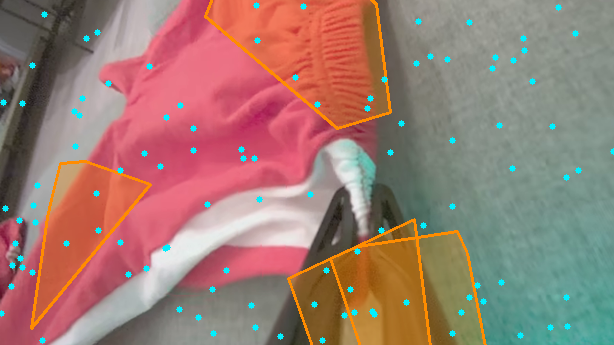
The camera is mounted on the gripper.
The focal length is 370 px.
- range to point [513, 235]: 105 millimetres
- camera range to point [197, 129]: 151 millimetres
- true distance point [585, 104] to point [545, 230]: 40 millimetres
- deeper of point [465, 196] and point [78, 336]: point [78, 336]
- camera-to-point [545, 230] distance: 100 millimetres
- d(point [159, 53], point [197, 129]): 127 millimetres
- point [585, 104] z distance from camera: 98 millimetres
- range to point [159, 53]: 249 millimetres
